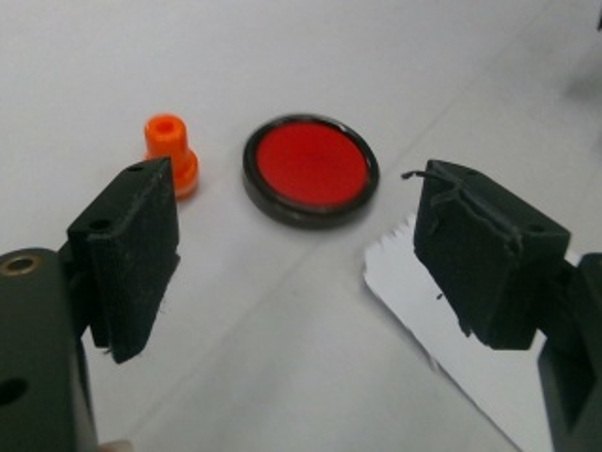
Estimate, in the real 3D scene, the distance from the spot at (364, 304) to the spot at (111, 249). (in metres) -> 0.125
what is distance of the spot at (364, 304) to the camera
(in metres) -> 0.178
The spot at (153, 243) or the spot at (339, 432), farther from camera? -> spot at (339, 432)
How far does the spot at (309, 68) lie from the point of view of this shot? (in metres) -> 0.267
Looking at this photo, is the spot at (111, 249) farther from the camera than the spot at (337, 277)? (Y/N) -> N
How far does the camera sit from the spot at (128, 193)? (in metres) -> 0.089
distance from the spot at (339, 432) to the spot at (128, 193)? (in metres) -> 0.113
